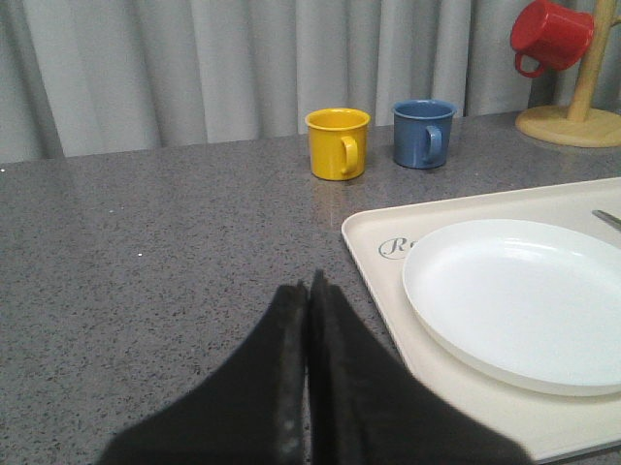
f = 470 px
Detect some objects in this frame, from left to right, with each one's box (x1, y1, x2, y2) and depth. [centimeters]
1. yellow mug: [306, 108, 371, 180]; 54.6 cm
2. beige tray: [342, 177, 621, 463]; 27.1 cm
3. blue mug: [393, 99, 457, 169]; 57.0 cm
4. white plate: [403, 220, 621, 396]; 36.1 cm
5. red mug: [510, 0, 594, 78]; 59.7 cm
6. wooden mug stand: [515, 0, 621, 147]; 68.9 cm

